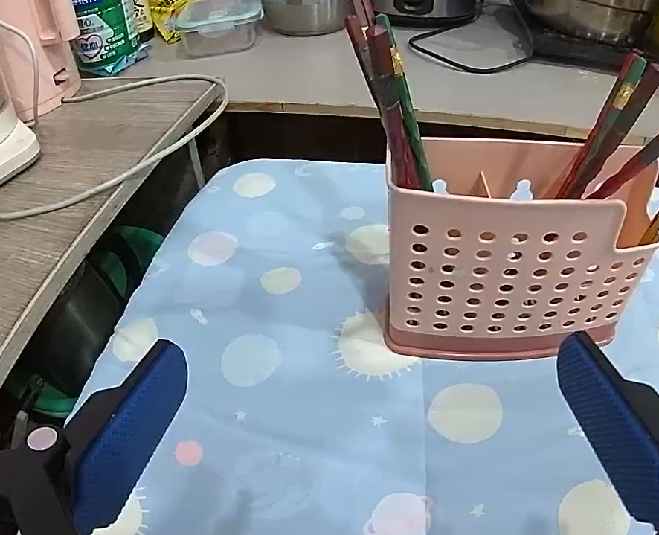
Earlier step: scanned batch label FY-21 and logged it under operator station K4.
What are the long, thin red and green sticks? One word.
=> Chopsticks
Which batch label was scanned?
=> The batch label scanned was FY-21.
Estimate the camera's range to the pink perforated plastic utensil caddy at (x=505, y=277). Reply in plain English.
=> Maybe 26.3 cm.
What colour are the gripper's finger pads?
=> Dark blue
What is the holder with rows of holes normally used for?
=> Holding utensils such as chopsticks
